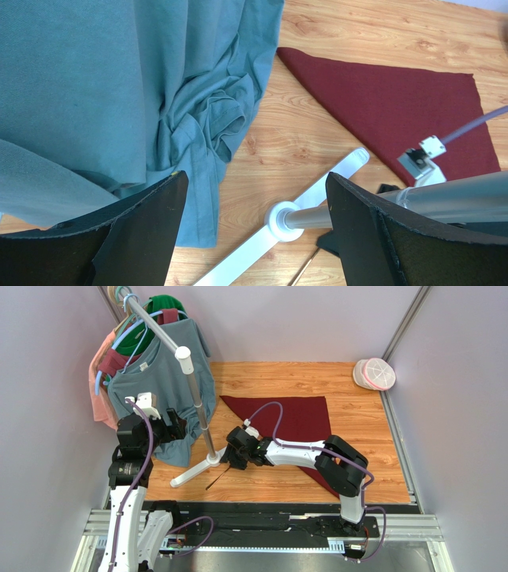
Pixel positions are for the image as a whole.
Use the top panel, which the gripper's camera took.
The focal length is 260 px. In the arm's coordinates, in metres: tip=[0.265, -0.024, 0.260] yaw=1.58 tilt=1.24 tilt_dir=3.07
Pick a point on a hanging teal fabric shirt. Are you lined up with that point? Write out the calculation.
Hanging teal fabric shirt: pixel (89, 77)
Spot straight below the gripper: (221, 215)
Error right in the image: about -0.108 m
Error up in the image: about 0.065 m
Image right, in the arm's axes = (cos(yaw), sin(yaw)) = (cos(1.58), sin(1.58)) = (-0.009, 1.000)
Image up, in the arm's axes = (-sin(yaw), cos(yaw)) = (-1.000, -0.009)
Move = error right * image right + error up * image up = -0.108 * (-0.009, 1.000) + 0.065 * (-1.000, -0.009) = (-0.064, -0.109) m
New position = tip + move = (0.265, -0.024) + (-0.064, -0.109) = (0.201, -0.133) m
Length of the move = sqrt((-0.064)^2 + (-0.109)^2) = 0.126 m
Lined up (within 0.02 m)? 0.126 >= 0.02, so no
